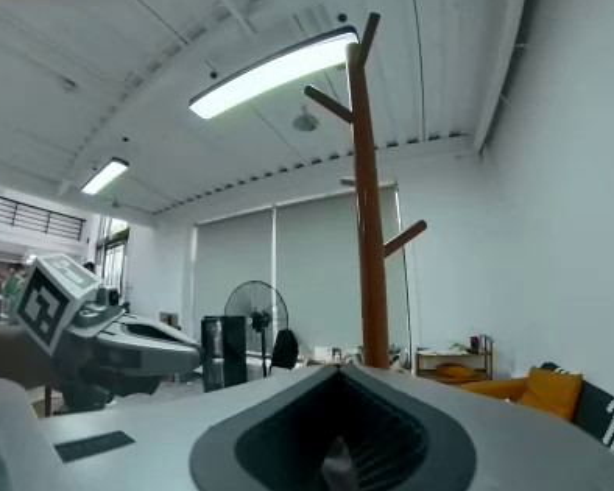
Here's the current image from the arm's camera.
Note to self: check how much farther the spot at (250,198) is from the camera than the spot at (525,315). 1.99 m
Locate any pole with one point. (368,204)
